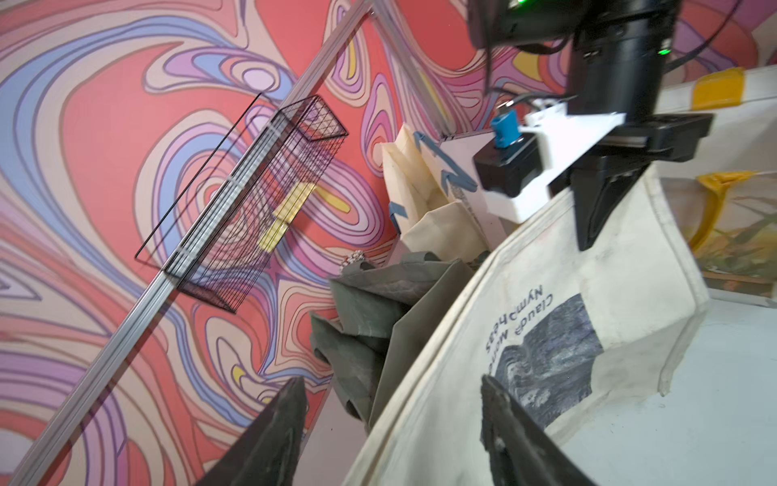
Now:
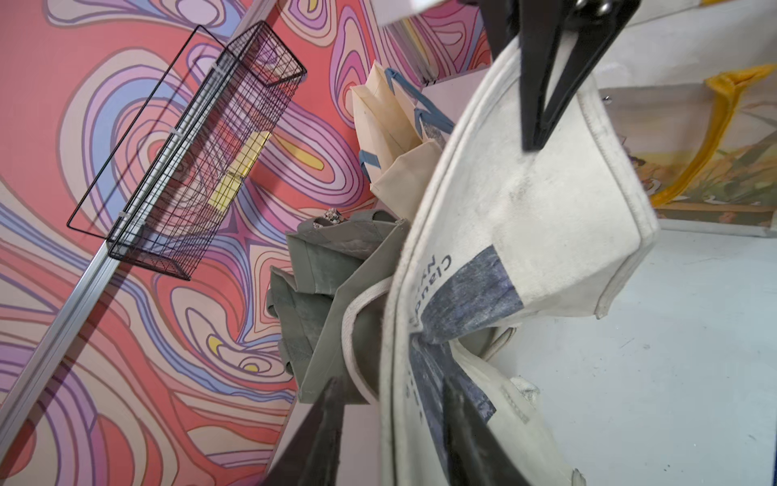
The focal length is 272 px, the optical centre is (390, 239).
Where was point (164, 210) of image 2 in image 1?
[212, 246]
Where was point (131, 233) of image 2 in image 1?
[183, 266]
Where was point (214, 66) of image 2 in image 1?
[268, 124]
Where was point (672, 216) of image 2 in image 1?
hidden
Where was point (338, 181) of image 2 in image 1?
[361, 223]
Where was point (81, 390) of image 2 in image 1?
[117, 413]
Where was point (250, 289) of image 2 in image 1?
[275, 322]
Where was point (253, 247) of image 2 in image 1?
[282, 282]
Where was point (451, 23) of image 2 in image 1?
[470, 90]
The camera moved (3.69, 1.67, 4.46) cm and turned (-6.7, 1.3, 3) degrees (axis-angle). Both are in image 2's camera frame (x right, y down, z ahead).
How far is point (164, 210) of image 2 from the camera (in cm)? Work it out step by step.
Match in image 1: (212, 246)
Lens distortion: small
Corrected for the turn = (212, 246) rotated by (6.7, -1.3, -3) degrees = (202, 224)
Parallax in x = 202 - 164 = 38 px
Pixels from centre = 202 - 390 = -188 px
Depth = (focal length × move right - pixels from centre × move ahead) / parallax = (272 × 3.69 - (-188) × 4.46) / 38 = (1003.68 - (-838.48)) / 38 = 1842.16 / 38 = 48.5 cm
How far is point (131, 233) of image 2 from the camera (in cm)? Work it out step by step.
Match in image 1: (183, 266)
Lens distortion: small
Corrected for the turn = (183, 266) rotated by (6.7, -1.3, -3) degrees = (176, 245)
Parallax in x = 176 - 131 = 45 px
Pixels from centre = 176 - 390 = -214 px
Depth = (focal length × move right - pixels from centre × move ahead) / parallax = (272 × 3.69 - (-214) × 4.46) / 45 = (1003.68 - (-954.44)) / 45 = 1958.12 / 45 = 43.5 cm
